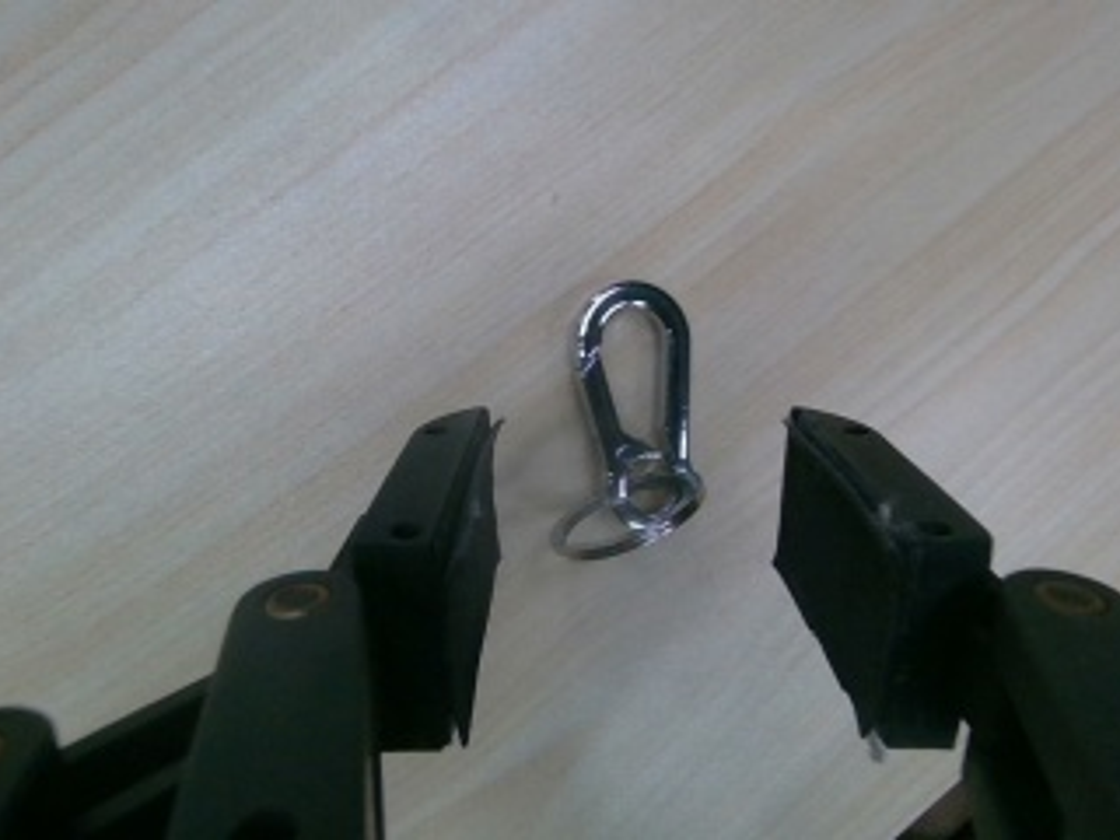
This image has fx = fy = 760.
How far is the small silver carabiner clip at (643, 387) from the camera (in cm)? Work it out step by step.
True size: about 5.3 cm
Endpoints: (623, 550), (656, 289)
Size in the image = sqrt((656 - 623)^2 + (550 - 289)^2) = 263 px
Distance from the camera = focal length * true size / size in the image = 760 * 5.3 / 263 = 15.3 cm
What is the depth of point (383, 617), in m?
0.075
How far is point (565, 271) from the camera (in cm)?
14.8
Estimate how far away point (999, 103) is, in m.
0.163
